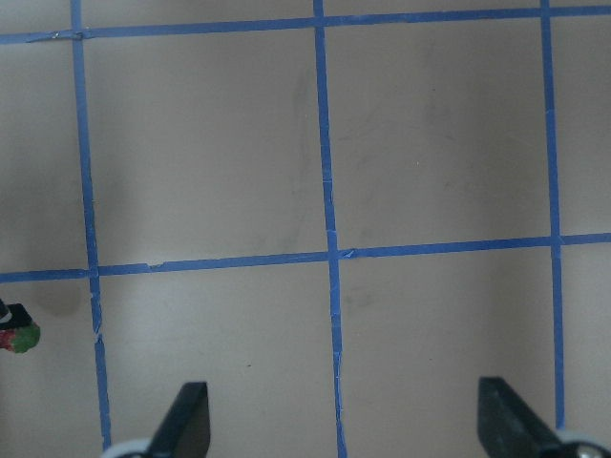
### Where along the depth axis is point <378, 236>, counting from the camera?
Options: 88.9cm | 45.5cm
45.5cm

### Length of the straight line joining point <27, 302> and point <371, 26>?
Options: 23.7cm | 44.4cm
44.4cm

### Estimate the true distance between point <378, 236> and point <318, 281>.
Options: 7.8cm | 11.9cm
7.8cm

### Checking: how far is point <27, 302> from my camera right now?
Options: 44.3cm | 30.5cm
44.3cm

### From the camera, how far is point <140, 348>?
Options: 45.0cm | 79.1cm | 139.0cm | 25.6cm
45.0cm

### Tell me how far into the scene point <318, 281> sits, measured from the camera.
Options: 28.0cm | 45.5cm
45.5cm

### Is the camera more than 60cm away from point <8, 77>?
Options: Yes | No
No

